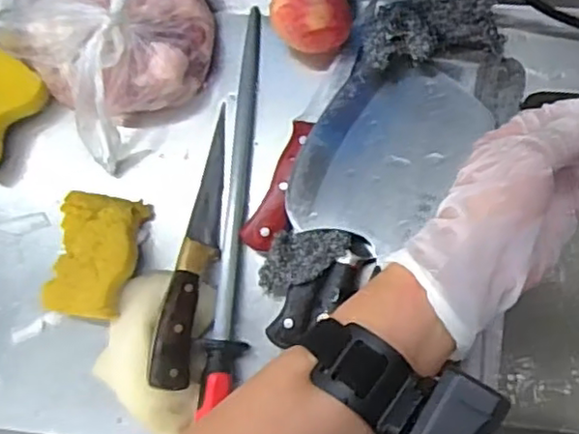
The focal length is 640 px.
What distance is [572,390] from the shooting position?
0.661 metres

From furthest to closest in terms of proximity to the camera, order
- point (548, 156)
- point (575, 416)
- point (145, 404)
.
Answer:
1. point (575, 416)
2. point (145, 404)
3. point (548, 156)

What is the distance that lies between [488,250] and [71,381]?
416 mm

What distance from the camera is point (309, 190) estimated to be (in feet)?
1.763

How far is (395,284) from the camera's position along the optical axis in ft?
1.039

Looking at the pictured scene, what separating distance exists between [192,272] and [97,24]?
21.0 cm

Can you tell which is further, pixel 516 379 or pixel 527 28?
pixel 516 379

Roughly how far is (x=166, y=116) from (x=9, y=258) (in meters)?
0.190

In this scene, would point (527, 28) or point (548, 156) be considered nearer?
point (548, 156)

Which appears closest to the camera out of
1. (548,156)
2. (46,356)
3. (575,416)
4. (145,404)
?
(548,156)

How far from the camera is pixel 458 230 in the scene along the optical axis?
12.66 inches

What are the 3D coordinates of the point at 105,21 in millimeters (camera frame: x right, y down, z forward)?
(-142, -151, 547)

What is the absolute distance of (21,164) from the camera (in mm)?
635

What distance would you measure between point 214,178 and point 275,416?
0.323 meters

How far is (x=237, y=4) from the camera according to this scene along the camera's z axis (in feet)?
2.028

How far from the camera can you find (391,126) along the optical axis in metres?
0.537

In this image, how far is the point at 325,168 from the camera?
0.539 m

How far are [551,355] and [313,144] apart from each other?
14.29 inches

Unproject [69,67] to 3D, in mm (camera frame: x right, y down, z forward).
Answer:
(-179, -121, 573)

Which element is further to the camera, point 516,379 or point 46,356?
point 516,379

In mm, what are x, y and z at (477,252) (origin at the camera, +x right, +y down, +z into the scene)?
(93, 18, 311)

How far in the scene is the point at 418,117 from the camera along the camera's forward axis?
536mm

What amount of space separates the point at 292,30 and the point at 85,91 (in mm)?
174
